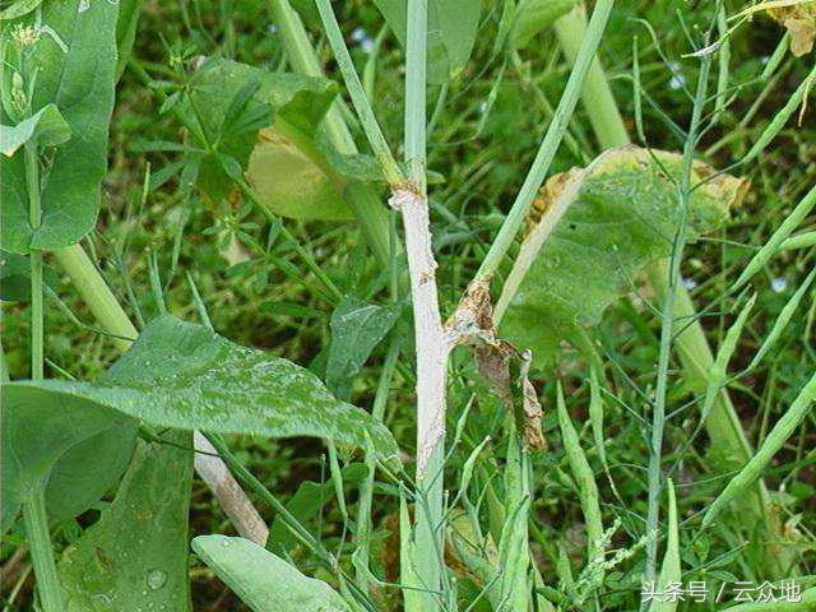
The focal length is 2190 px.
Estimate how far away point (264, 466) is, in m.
1.072
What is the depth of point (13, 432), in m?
0.654
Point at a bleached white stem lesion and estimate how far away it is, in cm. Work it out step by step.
Position in the image: (425, 324)
Endpoints: (409, 186), (422, 474)
Size in pixels = √((422 − 409)² + (474 − 186)²) = 288 px
Physical size ≈ 8.8 cm
Distance = focal length × physical size ÷ size in pixels = 2190 × 8.8 ÷ 288 = 66.9 cm
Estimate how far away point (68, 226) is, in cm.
67.6
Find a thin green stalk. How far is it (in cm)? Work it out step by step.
Position in the image: (667, 333)
Endpoints: (644, 582), (705, 42)
Size in pixels = √((705 − 644)² + (582 − 42)²) = 543 px
Physical size ≈ 17.5 cm
Distance = focal length × physical size ÷ size in pixels = 2190 × 17.5 ÷ 543 = 70.6 cm
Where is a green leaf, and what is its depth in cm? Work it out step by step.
Position in the image: (218, 392)
Endpoints: (12, 384), (390, 434)
Size in pixels = √((390 − 12)² + (434 − 384)²) = 381 px
Physical size ≈ 11.0 cm
Distance = focal length × physical size ÷ size in pixels = 2190 × 11.0 ÷ 381 = 63.2 cm
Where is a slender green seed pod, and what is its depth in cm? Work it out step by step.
Position in the image: (582, 478)
Endpoints: (559, 383), (599, 551)
Size in pixels = √((599 − 559)² + (551 − 383)²) = 173 px
Physical size ≈ 5.5 cm
Distance = focal length × physical size ÷ size in pixels = 2190 × 5.5 ÷ 173 = 69.6 cm
